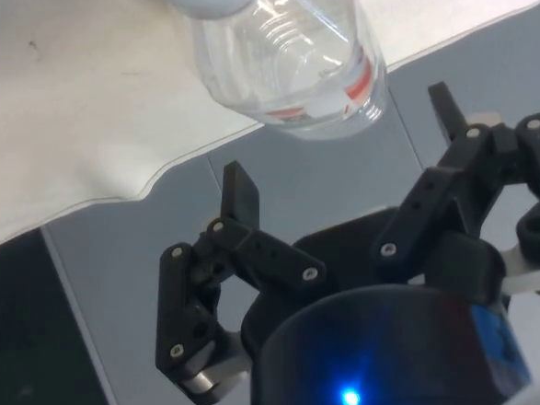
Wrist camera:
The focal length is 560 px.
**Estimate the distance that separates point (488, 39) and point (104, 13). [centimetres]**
100.9 cm

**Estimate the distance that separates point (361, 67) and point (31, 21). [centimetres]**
12.0 cm

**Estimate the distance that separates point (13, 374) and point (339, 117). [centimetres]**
95.7 cm

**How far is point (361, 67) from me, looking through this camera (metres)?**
0.203 m

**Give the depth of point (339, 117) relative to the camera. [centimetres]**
23.8 cm

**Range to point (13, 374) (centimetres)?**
99.1 cm

